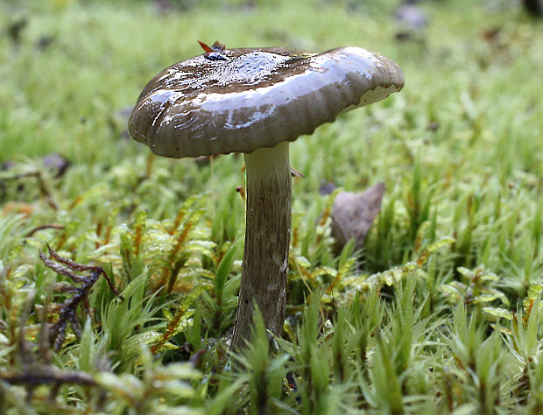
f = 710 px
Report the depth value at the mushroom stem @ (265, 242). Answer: ~6.5 inches.
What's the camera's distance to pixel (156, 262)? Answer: ~7.5 inches.
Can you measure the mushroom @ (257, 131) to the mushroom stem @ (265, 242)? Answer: ~1.5 inches.
